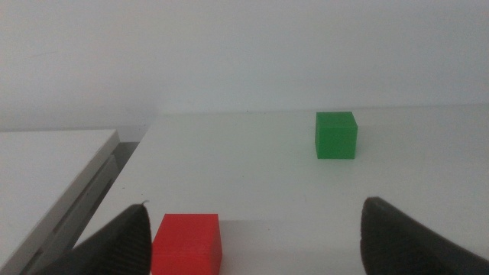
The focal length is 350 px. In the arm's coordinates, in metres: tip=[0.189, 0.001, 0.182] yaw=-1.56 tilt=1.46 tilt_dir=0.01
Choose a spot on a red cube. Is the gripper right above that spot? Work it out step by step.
Red cube: pixel (187, 249)
Spot straight below the gripper: below the picture
Error right in the picture ~ -0.054 m
Error up in the picture ~ 0.115 m
Picture right, in the arm's axes = (cos(yaw), sin(yaw)) = (cos(-1.56), sin(-1.56)) = (0.011, -1.000)
Picture up, in the arm's axes = (-sin(yaw), cos(yaw)) = (1.000, 0.011)
Move = error right * picture right + error up * picture up = -0.054 * (0.011, -1.000) + 0.115 * (1.000, 0.011) = (0.114, 0.055) m
Goal = tip + move = (0.189, 0.001) + (0.114, 0.055) = (0.303, 0.056) m
Distance to move = sqrt(0.114**2 + 0.055**2) = 0.127 m
Lined up (within 0.02 m)? 0.127 >= 0.02, so no
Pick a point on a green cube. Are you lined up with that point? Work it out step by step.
Green cube: pixel (337, 127)
Spot straight below the gripper: below the picture
Error right in the picture ~ 0.119 m
Error up in the picture ~ 0.322 m
Picture right, in the arm's axes = (cos(yaw), sin(yaw)) = (cos(-1.56), sin(-1.56)) = (0.011, -1.000)
Picture up, in the arm's axes = (-sin(yaw), cos(yaw)) = (1.000, 0.011)
Move = error right * picture right + error up * picture up = 0.119 * (0.011, -1.000) + 0.322 * (1.000, 0.011) = (0.323, -0.115) m
Goal = tip + move = (0.189, 0.001) + (0.323, -0.115) = (0.512, -0.114) m
Distance to move = sqrt(0.323**2 + (-0.115)**2) = 0.343 m
Lined up (within 0.02 m)? 0.343 >= 0.02, so no
